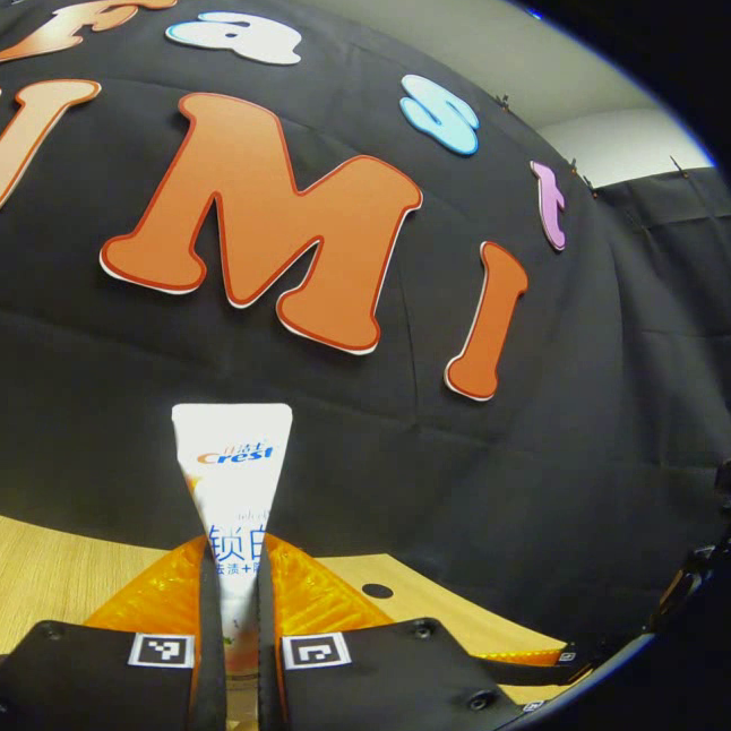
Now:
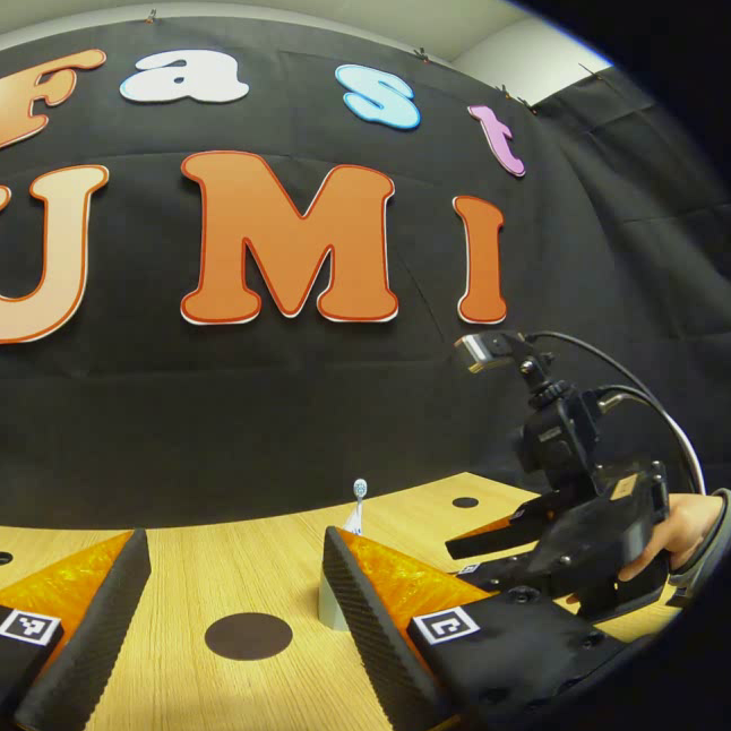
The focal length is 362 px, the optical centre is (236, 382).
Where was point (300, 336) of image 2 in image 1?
[244, 338]
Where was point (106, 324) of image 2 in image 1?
[12, 248]
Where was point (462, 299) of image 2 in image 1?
[453, 360]
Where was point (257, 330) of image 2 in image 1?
[191, 313]
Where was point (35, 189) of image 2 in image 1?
[22, 93]
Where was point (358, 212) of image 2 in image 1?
[368, 212]
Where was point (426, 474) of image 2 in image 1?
[340, 545]
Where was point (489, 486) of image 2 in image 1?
[411, 577]
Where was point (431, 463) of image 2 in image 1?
[351, 534]
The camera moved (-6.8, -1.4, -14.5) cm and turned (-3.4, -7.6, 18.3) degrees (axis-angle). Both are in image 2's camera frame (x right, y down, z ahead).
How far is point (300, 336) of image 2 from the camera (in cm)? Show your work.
Match in image 1: (244, 338)
Lens distortion: too large to triangulate
Estimated depth: about 56.9 cm
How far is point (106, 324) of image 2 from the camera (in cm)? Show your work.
Match in image 1: (12, 248)
Lens distortion: too large to triangulate
Estimated depth: about 50.9 cm
